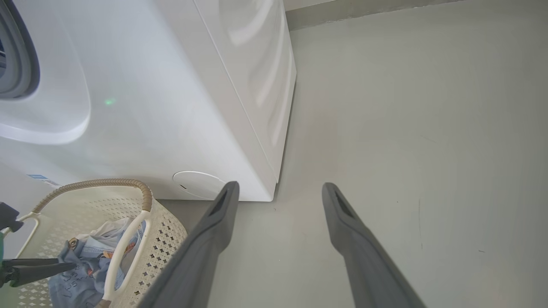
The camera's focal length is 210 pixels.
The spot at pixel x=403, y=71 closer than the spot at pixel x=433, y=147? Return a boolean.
false
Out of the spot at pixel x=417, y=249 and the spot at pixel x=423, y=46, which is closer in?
the spot at pixel x=417, y=249
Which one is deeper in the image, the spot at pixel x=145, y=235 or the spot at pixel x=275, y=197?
the spot at pixel x=275, y=197
